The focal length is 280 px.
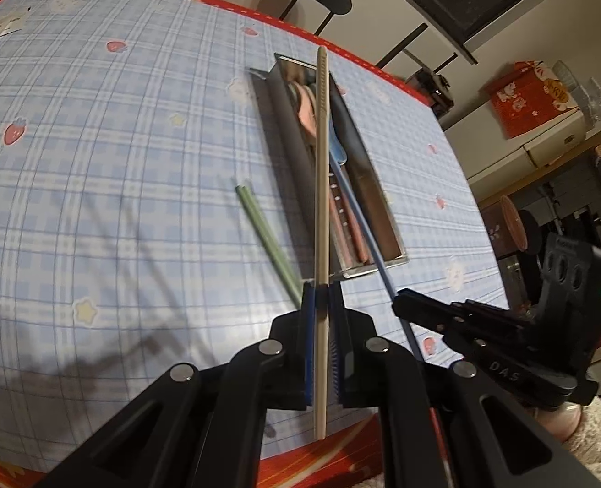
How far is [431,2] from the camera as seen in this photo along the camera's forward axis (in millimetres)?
983

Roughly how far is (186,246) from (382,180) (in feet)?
0.938

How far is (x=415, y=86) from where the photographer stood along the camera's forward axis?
3.845 ft

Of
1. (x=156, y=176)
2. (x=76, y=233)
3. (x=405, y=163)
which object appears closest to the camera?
(x=76, y=233)

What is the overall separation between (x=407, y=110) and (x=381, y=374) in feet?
2.058

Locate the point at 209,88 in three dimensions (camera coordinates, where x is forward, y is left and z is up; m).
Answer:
(0.271, 0.106, 0.172)

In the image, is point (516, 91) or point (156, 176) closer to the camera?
point (156, 176)

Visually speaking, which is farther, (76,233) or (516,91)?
(516,91)

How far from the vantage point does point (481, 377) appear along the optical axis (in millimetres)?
59

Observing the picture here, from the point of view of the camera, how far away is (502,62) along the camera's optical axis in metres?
1.233

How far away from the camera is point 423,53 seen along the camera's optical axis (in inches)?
48.46

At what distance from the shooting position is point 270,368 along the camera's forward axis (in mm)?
73

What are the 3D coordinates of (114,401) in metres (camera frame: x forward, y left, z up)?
(0.136, 0.125, -0.107)

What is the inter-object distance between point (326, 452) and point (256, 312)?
143mm

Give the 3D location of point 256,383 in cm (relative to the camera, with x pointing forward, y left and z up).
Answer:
(6.4, 1.1, -3.5)

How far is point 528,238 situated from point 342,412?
50.62 inches

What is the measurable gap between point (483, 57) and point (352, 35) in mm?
931

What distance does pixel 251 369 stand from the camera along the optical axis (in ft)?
0.225

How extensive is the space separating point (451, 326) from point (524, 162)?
6.347 feet

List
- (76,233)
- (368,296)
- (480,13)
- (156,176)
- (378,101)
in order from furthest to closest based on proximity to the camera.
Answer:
(480,13), (378,101), (368,296), (156,176), (76,233)

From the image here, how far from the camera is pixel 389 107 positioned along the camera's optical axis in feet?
1.652

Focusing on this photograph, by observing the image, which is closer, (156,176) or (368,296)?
(156,176)

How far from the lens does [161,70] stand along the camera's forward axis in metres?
0.242
